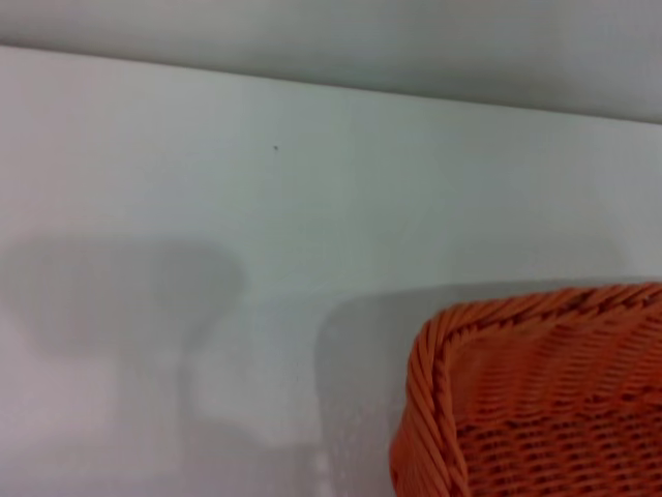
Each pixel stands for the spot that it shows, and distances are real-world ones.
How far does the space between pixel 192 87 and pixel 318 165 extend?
8.2cm

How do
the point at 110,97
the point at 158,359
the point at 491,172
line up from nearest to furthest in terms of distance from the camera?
the point at 158,359, the point at 110,97, the point at 491,172

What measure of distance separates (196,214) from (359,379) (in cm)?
11.7

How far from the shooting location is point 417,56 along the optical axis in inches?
14.96

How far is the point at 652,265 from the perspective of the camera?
40.9 centimetres

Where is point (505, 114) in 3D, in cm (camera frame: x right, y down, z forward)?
(12.2, -9.3, 42.8)

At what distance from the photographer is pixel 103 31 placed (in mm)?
329

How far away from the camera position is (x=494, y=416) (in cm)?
31.5

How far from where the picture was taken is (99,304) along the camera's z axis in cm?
28.8

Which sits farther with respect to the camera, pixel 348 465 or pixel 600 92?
pixel 600 92

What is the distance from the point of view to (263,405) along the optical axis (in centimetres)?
29.0

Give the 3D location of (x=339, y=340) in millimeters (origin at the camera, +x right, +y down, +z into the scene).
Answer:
(8, 45, 317)

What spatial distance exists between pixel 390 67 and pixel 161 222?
172 millimetres

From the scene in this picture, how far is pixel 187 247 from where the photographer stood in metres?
0.313

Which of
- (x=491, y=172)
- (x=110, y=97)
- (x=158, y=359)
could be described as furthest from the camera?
(x=491, y=172)

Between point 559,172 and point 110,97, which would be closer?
point 110,97

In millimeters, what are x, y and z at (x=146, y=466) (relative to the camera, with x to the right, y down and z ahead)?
(-74, 90, 265)

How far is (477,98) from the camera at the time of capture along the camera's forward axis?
0.432 m

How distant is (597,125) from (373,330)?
249 millimetres

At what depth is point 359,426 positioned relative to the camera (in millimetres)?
300

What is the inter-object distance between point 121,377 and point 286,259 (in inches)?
3.91

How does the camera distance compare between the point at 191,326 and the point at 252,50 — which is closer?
the point at 191,326

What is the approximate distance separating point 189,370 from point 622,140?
13.69 inches
